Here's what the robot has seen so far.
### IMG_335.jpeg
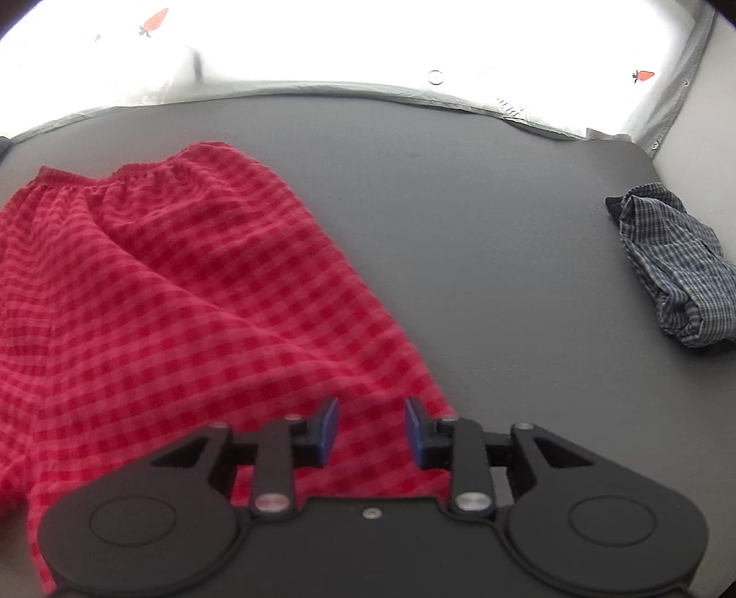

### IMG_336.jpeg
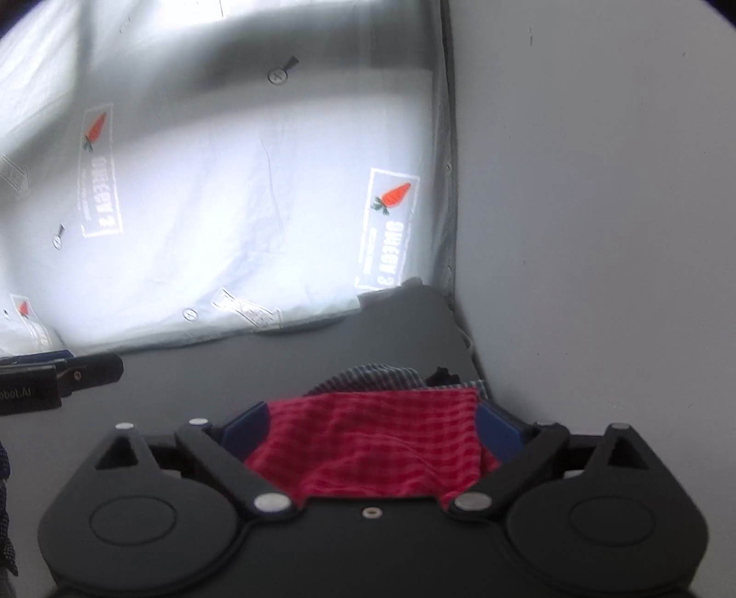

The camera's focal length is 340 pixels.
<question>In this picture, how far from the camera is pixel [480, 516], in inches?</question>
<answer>2 inches</answer>
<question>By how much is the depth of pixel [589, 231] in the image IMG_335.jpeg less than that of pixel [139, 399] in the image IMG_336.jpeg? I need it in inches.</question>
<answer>4 inches</answer>
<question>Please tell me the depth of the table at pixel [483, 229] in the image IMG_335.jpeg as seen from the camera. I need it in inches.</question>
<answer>12 inches</answer>
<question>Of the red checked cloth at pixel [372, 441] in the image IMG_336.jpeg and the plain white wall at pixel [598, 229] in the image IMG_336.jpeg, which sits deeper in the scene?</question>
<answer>the red checked cloth</answer>
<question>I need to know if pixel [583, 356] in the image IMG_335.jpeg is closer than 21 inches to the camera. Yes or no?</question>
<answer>yes</answer>
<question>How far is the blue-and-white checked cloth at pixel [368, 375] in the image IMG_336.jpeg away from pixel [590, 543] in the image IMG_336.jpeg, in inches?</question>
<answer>14 inches</answer>
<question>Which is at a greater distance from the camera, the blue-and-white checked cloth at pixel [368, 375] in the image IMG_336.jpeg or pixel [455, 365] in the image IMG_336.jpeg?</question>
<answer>pixel [455, 365] in the image IMG_336.jpeg</answer>
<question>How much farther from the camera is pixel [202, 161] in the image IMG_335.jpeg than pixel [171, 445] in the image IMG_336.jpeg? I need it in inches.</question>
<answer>7 inches</answer>
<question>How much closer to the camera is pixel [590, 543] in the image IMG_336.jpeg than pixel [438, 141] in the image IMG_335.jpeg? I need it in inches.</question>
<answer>14 inches</answer>
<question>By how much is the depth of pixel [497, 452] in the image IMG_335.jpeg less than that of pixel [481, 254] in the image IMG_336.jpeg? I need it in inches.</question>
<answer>13 inches</answer>
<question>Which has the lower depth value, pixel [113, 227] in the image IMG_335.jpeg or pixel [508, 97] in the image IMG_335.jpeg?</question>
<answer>pixel [113, 227] in the image IMG_335.jpeg</answer>
